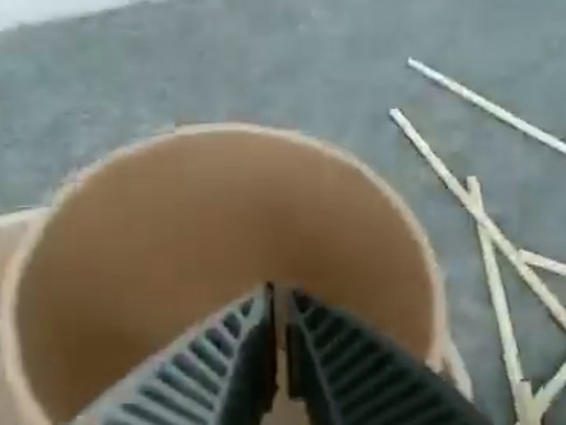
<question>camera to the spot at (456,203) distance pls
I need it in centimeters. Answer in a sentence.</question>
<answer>The camera is separated from the spot at (456,203) by 36.7 cm.</answer>
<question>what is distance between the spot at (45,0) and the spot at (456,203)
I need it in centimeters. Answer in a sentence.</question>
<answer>The real-world distance between the spot at (45,0) and the spot at (456,203) is approximately 29.6 cm.</answer>
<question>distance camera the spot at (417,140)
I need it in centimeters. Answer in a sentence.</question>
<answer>The spot at (417,140) has a depth from the camera of 39.3 cm.</answer>
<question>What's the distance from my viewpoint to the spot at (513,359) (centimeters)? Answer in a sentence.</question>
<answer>The distance between the lens and the spot at (513,359) is 31.4 cm.</answer>
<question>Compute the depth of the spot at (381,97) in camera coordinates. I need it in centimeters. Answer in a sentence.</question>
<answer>The camera's distance to the spot at (381,97) comes out to 41.7 cm.</answer>
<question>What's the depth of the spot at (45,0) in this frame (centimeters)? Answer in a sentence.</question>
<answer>Judging by eye, the spot at (45,0) is 46.2 cm from the camera.</answer>
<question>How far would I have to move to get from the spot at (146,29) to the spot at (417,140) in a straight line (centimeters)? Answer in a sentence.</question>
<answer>Between the spot at (146,29) and the spot at (417,140), the distance is 18.4 cm.</answer>
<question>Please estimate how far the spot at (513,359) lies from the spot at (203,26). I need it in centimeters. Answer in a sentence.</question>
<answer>The straight-line distance between the spot at (513,359) and the spot at (203,26) is 27.6 cm.</answer>
